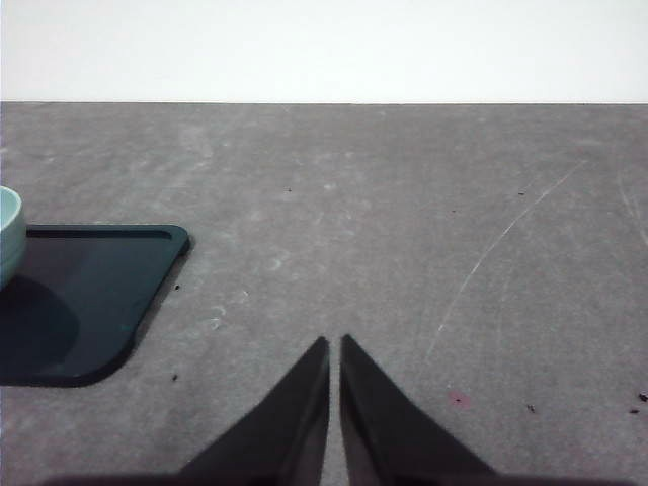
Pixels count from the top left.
Who is nearer to the camera, the point at <348, 425> or the point at <567, 422>?
The point at <348, 425>.
Which is the more distant of the point at <442, 130> and the point at <307, 400>?
The point at <442, 130>.
Measure how much further back the point at <98, 281> is relative to the point at <122, 434>. A rough figure will do.
Approximately 0.10 m.
Tell me the distance from the viewpoint to the point at <497, 447>. A rough figure will do.
Approximately 0.22 m.
how far is the point at <497, 447> from the point at <122, 434> in real life
A rough figure will do.
Approximately 0.19 m.
